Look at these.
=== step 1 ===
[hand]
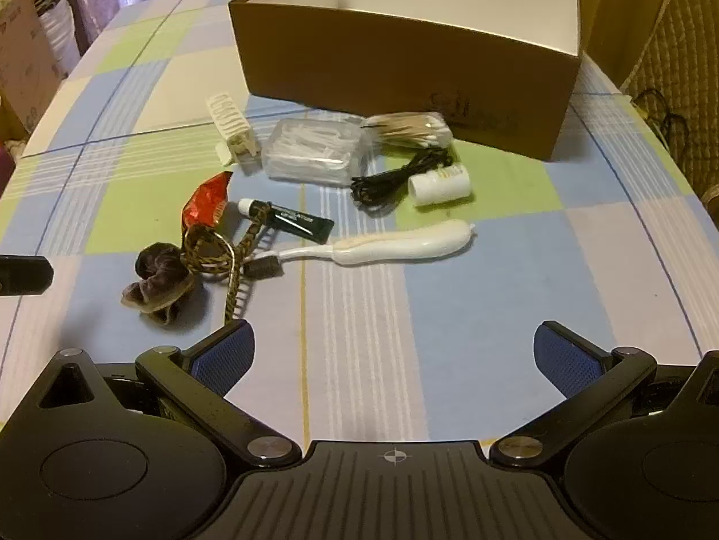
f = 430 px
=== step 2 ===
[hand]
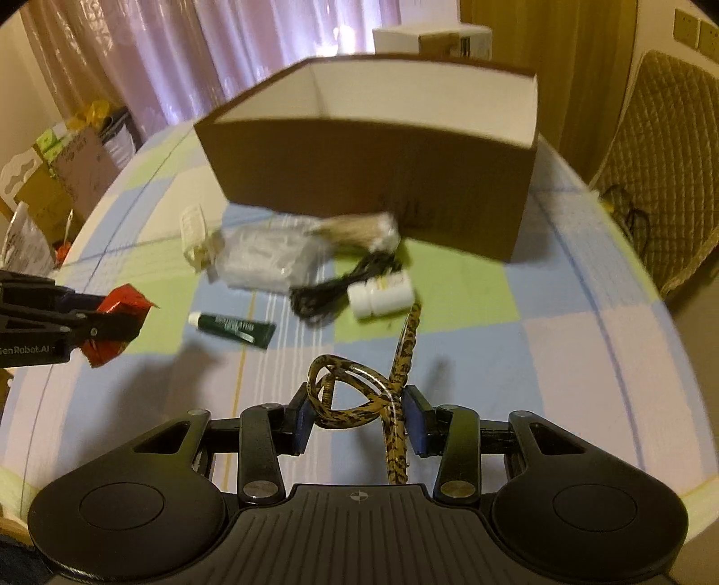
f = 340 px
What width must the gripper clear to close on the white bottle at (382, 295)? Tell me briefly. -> Just about 2.9 cm.
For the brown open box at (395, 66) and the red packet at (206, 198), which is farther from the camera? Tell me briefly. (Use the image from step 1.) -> The brown open box is farther.
